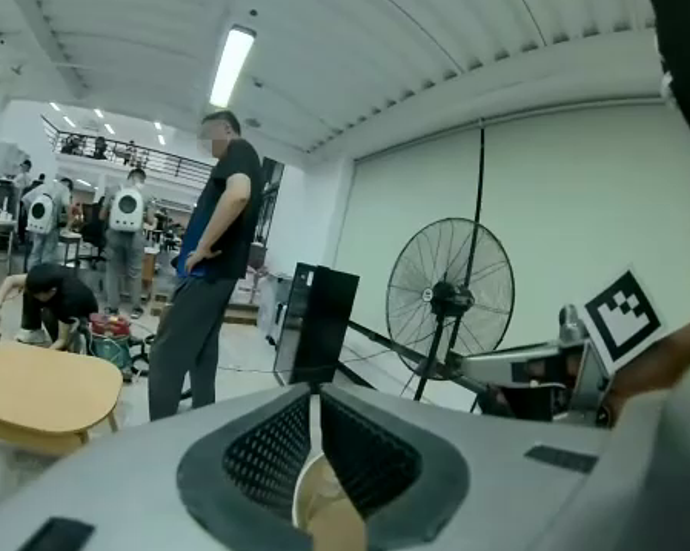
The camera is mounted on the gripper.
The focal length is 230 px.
Along the viewing direction, how far away is point <242, 356>? (in feet) Tell me briefly.

About 7.2 ft.

Of the two, point <360, 333> and point <423, 154>, which is closest to the camera? Answer in a sentence.

Point <423, 154> is nearer.

Estimate depth: point <501, 221>. (in feet) Answer in a sentence.

I'd say 5.4 ft.

does point <357, 135> sit closer to the lens than point <520, 169> does
Reply YES or NO.

NO

what's the real distance point <423, 154> to point <501, 221>
(in feet) Tell me briefly.

Looks like 3.8 ft.

I'd like the distance from the camera to point <438, 263>. (in feet) Answer in a sentence.

I'd estimate 3.9 ft.

So how far is point <438, 263> from point <357, 135>? (in feet) Tell me briefly.

About 8.0 ft.

